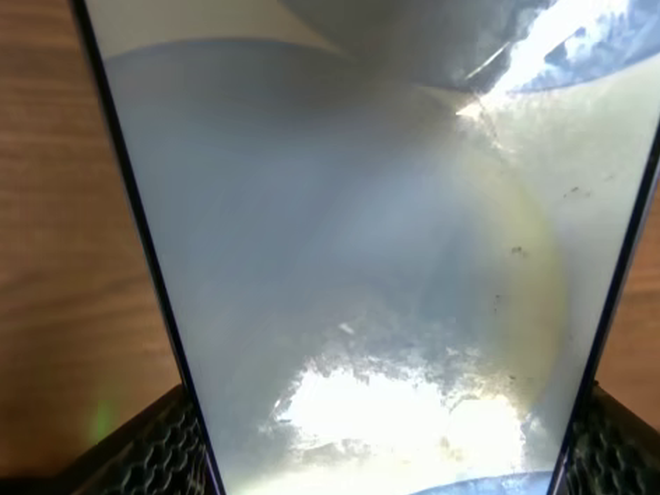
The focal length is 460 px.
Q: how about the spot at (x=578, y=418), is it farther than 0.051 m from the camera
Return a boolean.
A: true
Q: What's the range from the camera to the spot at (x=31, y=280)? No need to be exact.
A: 0.20 m
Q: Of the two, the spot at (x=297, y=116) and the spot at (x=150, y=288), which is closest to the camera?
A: the spot at (x=297, y=116)
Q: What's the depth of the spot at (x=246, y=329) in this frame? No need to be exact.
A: 0.08 m
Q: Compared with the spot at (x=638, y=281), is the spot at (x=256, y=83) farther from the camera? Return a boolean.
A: false
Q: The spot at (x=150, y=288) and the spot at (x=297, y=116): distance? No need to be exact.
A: 0.16 m
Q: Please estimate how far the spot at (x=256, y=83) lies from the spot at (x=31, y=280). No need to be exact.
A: 0.18 m
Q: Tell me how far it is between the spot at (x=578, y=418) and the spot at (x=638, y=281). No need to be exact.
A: 0.18 m
